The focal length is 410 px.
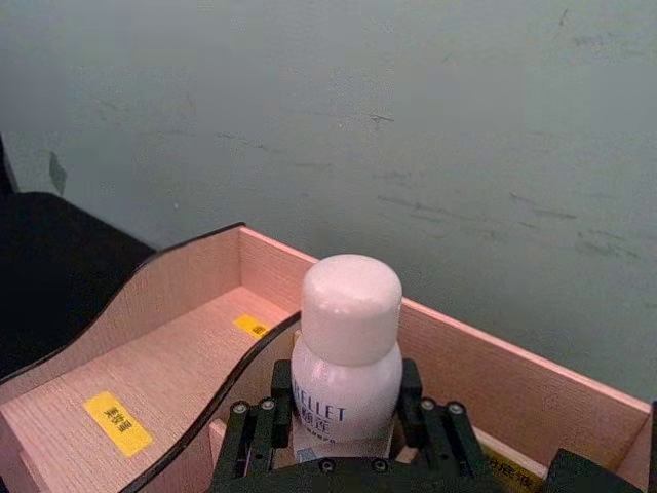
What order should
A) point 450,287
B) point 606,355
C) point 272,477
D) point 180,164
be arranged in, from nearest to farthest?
point 272,477 < point 606,355 < point 450,287 < point 180,164

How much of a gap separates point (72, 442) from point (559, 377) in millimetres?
243

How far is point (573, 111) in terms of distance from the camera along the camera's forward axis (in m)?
0.228

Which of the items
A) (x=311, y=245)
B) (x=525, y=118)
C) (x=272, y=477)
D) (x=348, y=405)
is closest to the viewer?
(x=272, y=477)

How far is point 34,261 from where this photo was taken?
518 mm

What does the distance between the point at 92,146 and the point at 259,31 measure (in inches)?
14.70

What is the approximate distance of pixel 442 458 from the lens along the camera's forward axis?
0.120m

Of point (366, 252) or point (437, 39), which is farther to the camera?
point (366, 252)

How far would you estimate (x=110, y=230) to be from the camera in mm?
606

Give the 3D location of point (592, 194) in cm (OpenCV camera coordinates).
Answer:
(15.8, -3.1, 23.7)

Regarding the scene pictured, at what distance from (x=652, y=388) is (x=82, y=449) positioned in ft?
1.097

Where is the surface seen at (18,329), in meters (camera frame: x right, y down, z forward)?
(-0.309, 0.083, 0.403)

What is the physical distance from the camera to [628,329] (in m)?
0.251

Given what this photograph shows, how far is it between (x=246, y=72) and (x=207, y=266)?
0.592ft

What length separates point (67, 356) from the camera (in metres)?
0.240

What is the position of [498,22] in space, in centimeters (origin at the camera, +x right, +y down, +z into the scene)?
(10.0, -13.1, 23.3)

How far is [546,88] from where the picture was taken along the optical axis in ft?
0.759

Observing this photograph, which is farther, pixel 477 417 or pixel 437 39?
pixel 437 39

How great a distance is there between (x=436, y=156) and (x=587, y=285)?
12.9 centimetres

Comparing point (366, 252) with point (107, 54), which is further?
point (107, 54)

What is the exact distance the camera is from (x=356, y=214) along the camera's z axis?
1.131 ft

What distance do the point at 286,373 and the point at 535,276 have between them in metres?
0.202

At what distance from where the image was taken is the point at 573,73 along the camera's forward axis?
0.727 ft
